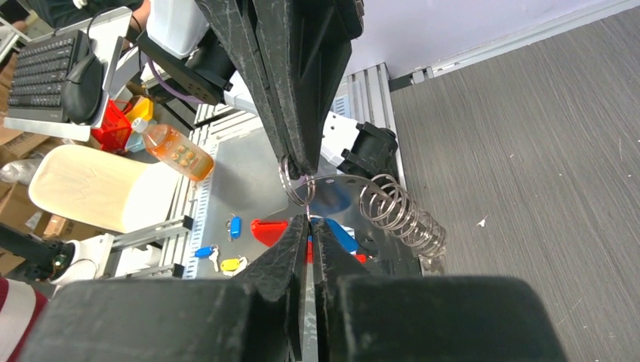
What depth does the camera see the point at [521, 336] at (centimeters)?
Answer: It's 3.1 centimeters away.
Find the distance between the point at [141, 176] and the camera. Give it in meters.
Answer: It's roughly 1.677 meters from the lens.
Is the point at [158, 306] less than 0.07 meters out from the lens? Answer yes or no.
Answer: Yes.
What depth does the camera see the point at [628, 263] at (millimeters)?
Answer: 387 millimeters from the camera.
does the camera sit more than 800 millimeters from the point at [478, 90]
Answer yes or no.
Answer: No.
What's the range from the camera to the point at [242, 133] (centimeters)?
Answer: Estimated at 84.8 centimeters.
